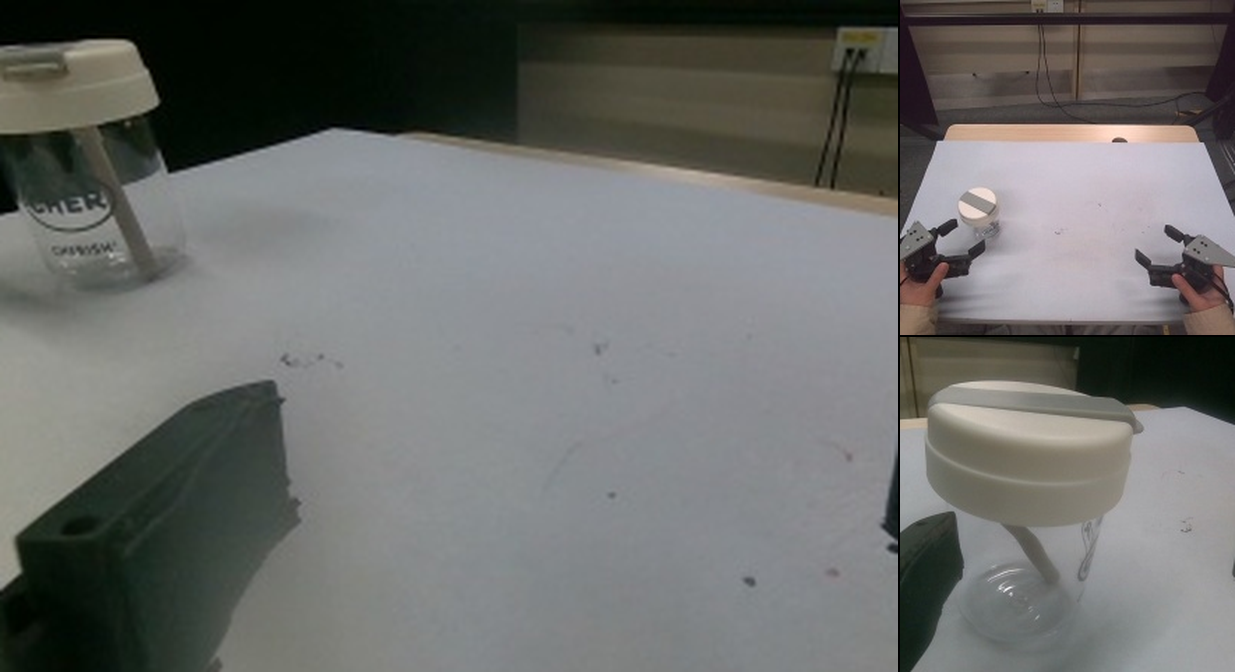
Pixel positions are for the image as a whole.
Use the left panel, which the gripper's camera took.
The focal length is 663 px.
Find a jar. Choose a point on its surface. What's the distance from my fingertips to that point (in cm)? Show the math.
Where the fingertips would meet: pixel (577, 414), depth ≈ 11.2 cm
Jar: pixel (71, 159), depth ≈ 31.4 cm
Ahead = object depth - fingertip depth = 31.4 - 11.2 = 20.2 cm
Right of the fingertips ≈ -22.6 cm
Down from the fingertips ≈ -10.7 cm
Straight-line distance = √(ahead² + right² + down²) = √(20.2² + (-22.6)² + (-10.7)²) = 32.1 cm
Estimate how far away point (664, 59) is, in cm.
146.9
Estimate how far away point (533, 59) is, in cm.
162.1
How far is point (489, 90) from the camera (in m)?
1.366
